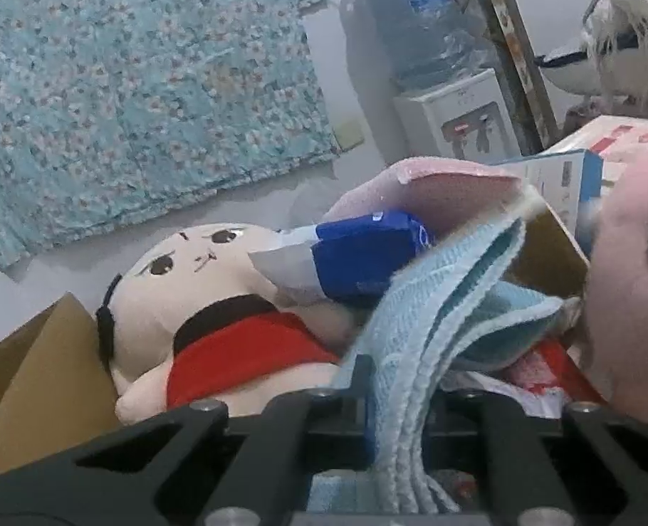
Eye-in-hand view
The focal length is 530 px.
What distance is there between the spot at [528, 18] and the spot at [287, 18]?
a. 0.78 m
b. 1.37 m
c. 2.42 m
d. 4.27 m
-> a
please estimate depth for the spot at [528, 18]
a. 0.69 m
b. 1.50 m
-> b
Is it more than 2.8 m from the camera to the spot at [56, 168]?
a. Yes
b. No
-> b
